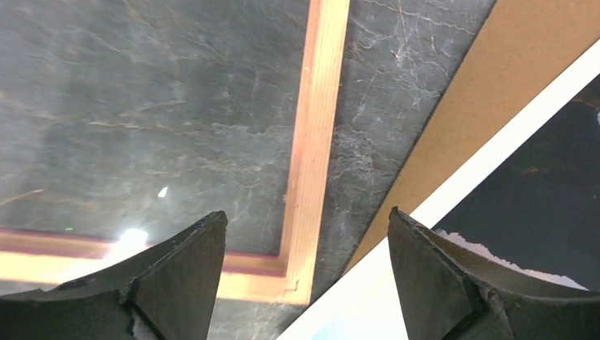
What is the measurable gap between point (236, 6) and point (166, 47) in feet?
0.149

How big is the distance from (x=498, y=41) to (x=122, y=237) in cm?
25.1

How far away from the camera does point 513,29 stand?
0.207 metres

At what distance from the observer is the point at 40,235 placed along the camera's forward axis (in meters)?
0.207

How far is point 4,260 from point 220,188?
11.7cm

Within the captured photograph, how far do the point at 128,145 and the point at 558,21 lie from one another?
264 mm

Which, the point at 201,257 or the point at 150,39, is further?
the point at 150,39

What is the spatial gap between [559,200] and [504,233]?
0.136ft

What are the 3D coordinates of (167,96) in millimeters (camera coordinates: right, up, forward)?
(-75, 42, 203)

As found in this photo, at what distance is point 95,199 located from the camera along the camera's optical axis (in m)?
0.207

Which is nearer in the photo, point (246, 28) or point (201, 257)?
point (201, 257)

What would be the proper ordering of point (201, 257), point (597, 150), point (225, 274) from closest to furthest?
point (201, 257) → point (225, 274) → point (597, 150)

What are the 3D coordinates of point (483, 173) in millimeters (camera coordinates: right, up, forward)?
(113, -2, 213)

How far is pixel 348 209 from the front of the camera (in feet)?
0.704

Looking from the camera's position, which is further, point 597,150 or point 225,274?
point 597,150

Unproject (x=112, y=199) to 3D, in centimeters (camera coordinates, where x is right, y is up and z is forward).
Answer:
(-10.9, -1.7, 20.7)

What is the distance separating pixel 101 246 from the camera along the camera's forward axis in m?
0.209

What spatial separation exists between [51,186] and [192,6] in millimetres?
130

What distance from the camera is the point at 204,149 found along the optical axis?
207mm

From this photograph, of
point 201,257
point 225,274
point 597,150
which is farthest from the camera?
point 597,150

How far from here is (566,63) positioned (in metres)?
0.210

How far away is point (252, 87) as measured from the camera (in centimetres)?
20.5

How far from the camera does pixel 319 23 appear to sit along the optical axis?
0.191 metres
